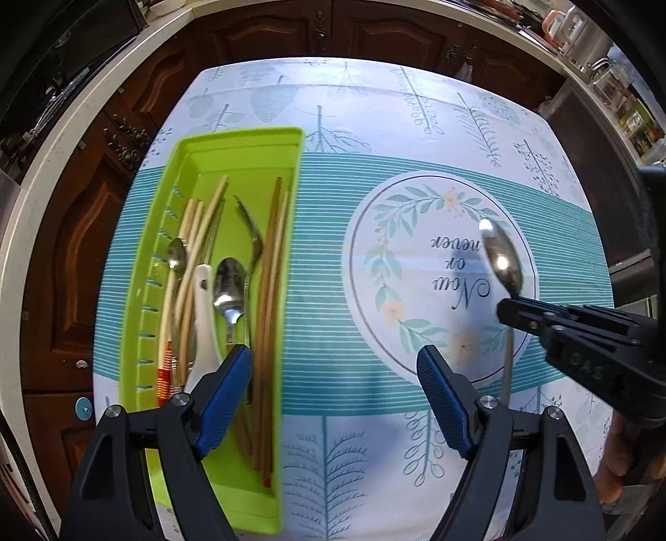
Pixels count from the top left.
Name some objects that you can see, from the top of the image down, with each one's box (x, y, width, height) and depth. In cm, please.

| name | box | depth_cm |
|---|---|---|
| green plastic tray | [119, 127, 185, 408] | 20.4 |
| wooden chopstick | [176, 175, 52, 139] | 17.9 |
| wooden chopstick | [258, 191, 32, 297] | 15.1 |
| wooden chopstick | [156, 199, 40, 206] | 15.6 |
| wooden chopstick | [172, 201, 32, 187] | 15.8 |
| white ceramic spoon | [184, 264, 39, 129] | 15.6 |

